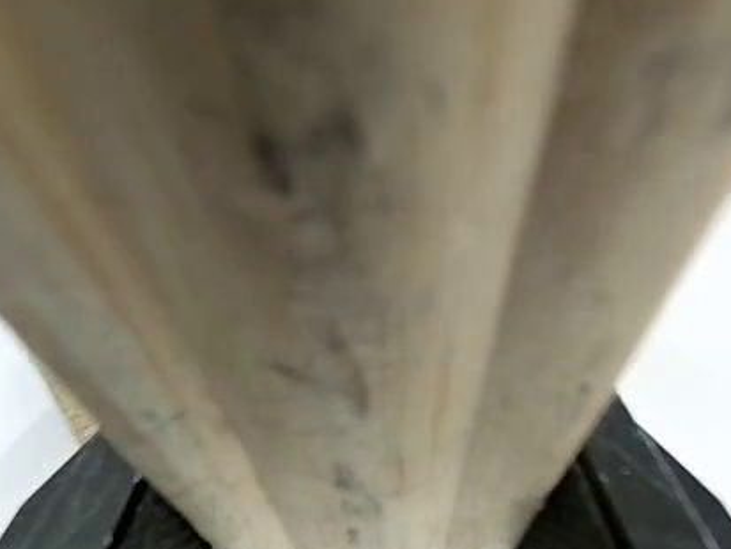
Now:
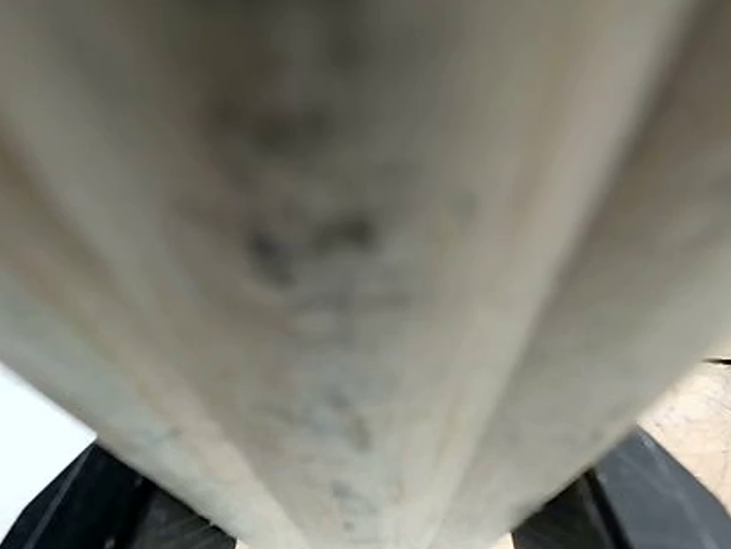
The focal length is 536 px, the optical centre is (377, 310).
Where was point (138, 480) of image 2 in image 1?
on the gripper
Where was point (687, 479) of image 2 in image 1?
on the gripper
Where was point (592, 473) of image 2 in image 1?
on the gripper
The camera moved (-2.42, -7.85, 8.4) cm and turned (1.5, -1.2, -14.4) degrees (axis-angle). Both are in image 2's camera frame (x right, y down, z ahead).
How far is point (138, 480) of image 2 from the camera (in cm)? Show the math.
In image 1: it moves with the camera, so can't triangulate
Depth: about 6.3 cm
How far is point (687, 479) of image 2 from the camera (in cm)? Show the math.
In image 1: it moves with the camera, so can't triangulate
Depth: about 6.3 cm
